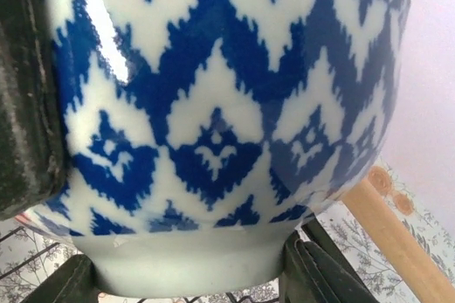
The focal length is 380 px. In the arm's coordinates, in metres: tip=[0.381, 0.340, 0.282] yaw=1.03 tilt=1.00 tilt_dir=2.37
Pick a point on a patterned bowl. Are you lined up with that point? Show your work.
Patterned bowl: pixel (213, 103)
Going straight down, the gripper lands at: (182, 274)
Offset right in the image: about -0.013 m (measured parallel to the ground, though from here the point appears right of the landing spot)
Offset up in the image: about 0.014 m
Image right, in the arm's axes = (cos(yaw), sin(yaw)) = (cos(1.03), sin(1.03)) = (0.515, 0.857)
Image up, in the arm's axes = (-sin(yaw), cos(yaw)) = (-0.857, 0.515)
Move = offset right * image right + offset up * image up = -0.013 * (0.515, 0.857) + 0.014 * (-0.857, 0.515) = (-0.019, -0.004) m
New position = tip + move = (0.381, 0.340) + (-0.019, -0.004) = (0.362, 0.336) m
Distance to move = sqrt((-0.019)^2 + (-0.004)^2) = 0.019 m
Lined up (within 0.02 m)? 0.019 < 0.02, so yes
